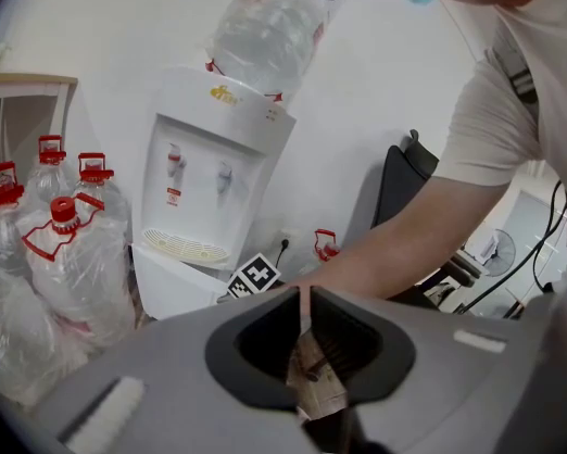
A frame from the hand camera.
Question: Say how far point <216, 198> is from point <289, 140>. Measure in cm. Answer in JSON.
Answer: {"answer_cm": 36.9}

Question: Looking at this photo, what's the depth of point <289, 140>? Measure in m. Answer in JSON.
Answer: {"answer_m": 0.573}

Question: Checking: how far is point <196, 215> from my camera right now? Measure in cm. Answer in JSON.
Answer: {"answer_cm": 40.0}

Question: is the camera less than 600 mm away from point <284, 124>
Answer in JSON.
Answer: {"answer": true}

